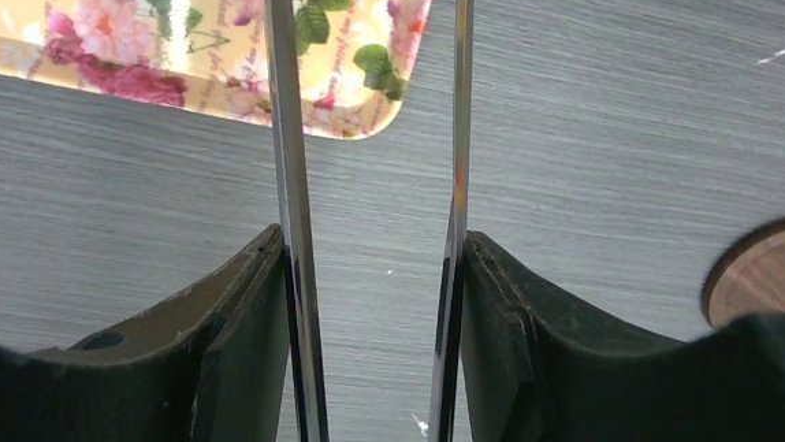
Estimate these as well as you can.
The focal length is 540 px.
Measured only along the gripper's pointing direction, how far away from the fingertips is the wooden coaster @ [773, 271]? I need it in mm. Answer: 68 millimeters.
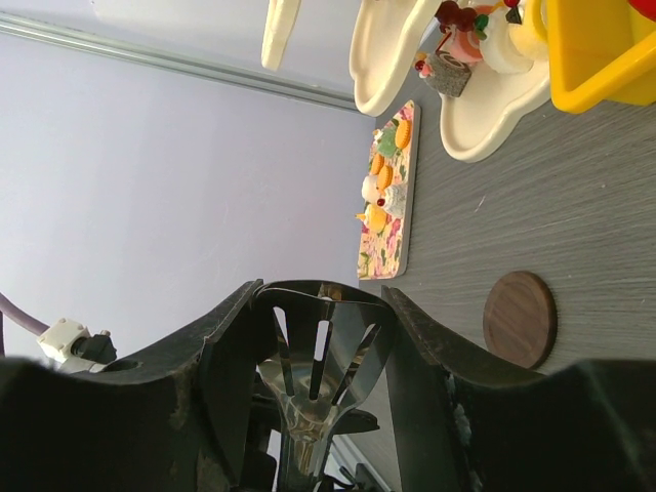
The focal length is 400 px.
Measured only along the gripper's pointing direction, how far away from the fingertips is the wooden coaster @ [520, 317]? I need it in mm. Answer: 94 millimeters.
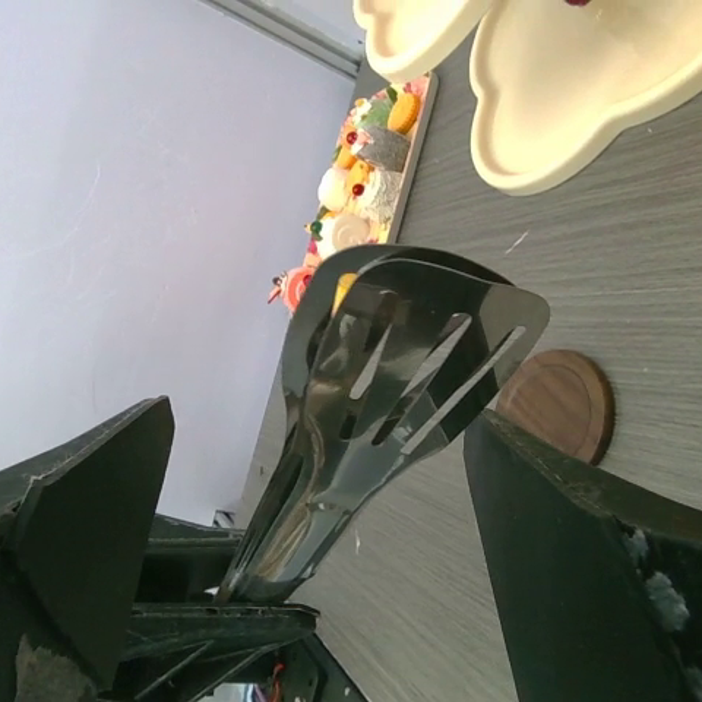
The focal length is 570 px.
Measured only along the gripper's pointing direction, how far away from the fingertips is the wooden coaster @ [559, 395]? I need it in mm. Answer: 123 millimeters.
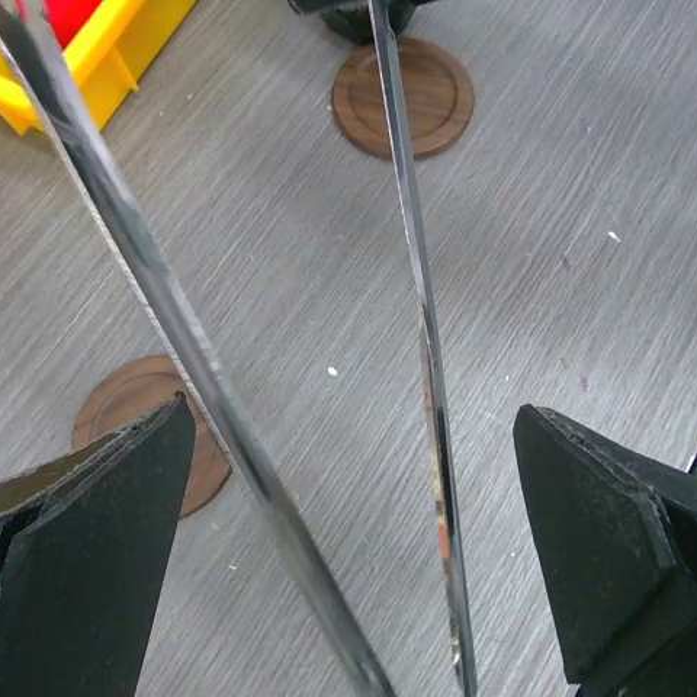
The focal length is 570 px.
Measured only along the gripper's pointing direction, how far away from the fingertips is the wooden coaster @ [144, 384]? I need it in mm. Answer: 103 millimeters.
